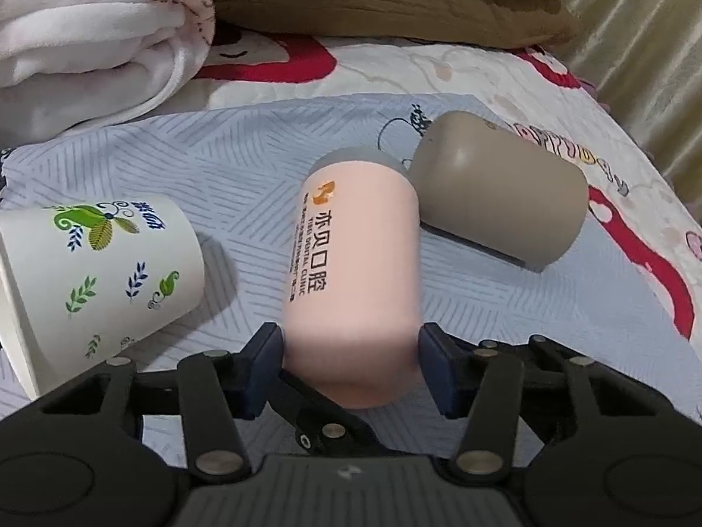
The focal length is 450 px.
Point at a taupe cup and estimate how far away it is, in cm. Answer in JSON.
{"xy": [502, 190], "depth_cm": 25.1}
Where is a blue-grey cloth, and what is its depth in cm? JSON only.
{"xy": [245, 149], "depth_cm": 27.4}
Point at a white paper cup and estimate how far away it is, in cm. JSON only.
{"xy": [91, 273], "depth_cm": 12.6}
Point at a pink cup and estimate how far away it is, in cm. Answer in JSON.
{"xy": [350, 273], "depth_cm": 15.6}
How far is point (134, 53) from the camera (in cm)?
23.0
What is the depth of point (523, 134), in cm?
48.6
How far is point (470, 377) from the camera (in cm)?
10.5
